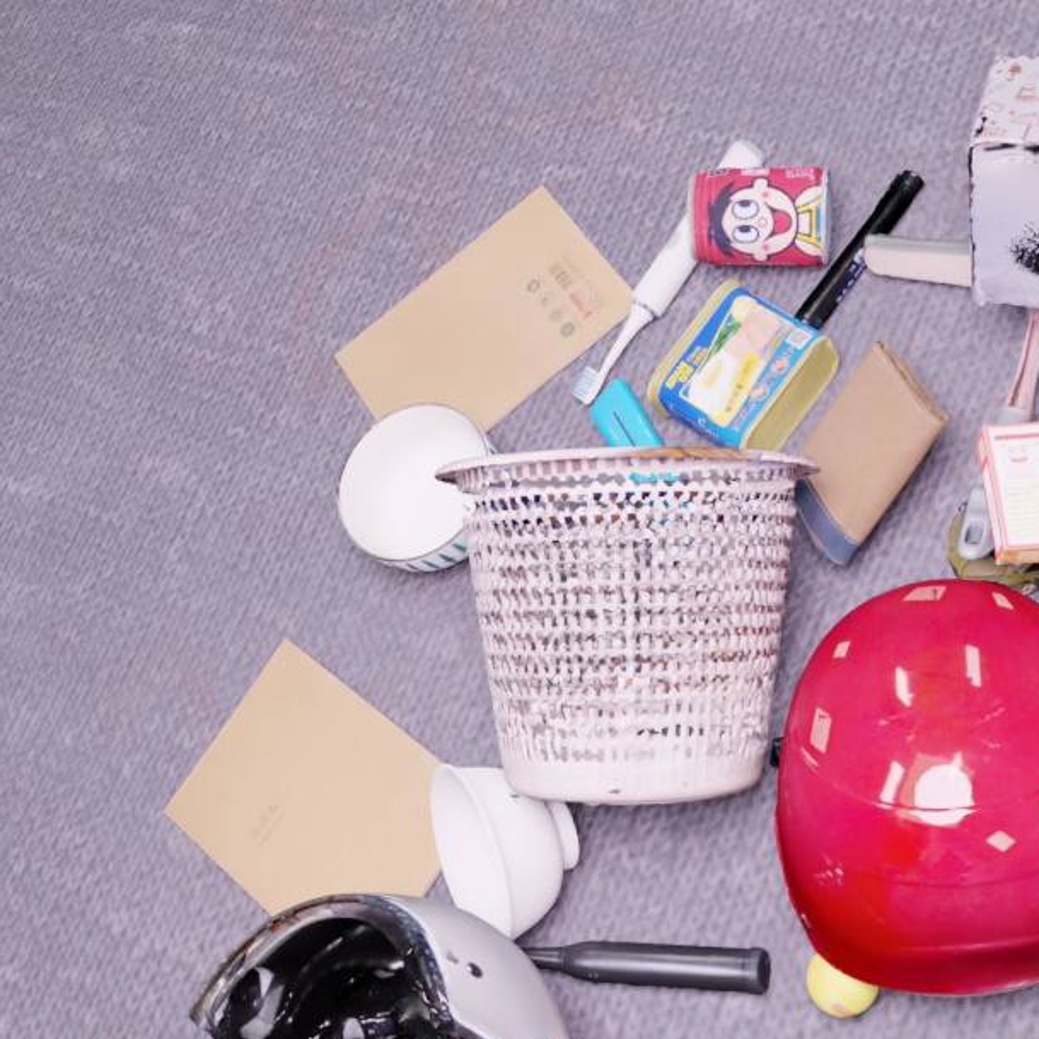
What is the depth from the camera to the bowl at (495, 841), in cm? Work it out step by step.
Opposite edges: (503, 772), (504, 935)
Actual span across the view ≈ 9.9 cm
Apparent span = √((504 - 503)² + (935 - 772)²) = 163 px
Focal length ≈ 1570 px
Depth = focal length × actual span / apparent span = 1570 × 9.9 / 163 = 95.4 cm
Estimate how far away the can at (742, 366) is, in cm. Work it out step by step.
Opposite edges: (788, 312), (701, 436)
Actual span across the view ≈ 10.0 cm
Apparent span = √((788 - 701)² + (436 - 312)²) = 151 px
Depth = focal length × actual span / apparent span = 1570 × 10.0 / 151 = 104.0 cm
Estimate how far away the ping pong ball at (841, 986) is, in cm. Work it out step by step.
Opposite edges: (805, 968), (873, 1005)
Actual span across the view ≈ 4.3 cm
Apparent span = √((873 - 805)² + (1005 - 968)²) = 77 px
Depth = focal length × actual span / apparent span = 1570 × 4.3 / 77 = 87.7 cm
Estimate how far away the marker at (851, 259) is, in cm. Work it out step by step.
Opposite edges: (916, 172), (806, 323)
Actual span across the view ≈ 12.7 cm
Apparent span = √((916 - 806)² + (323 - 172)²) = 187 px
Depth = focal length × actual span / apparent span = 1570 × 12.7 / 187 = 106.6 cm
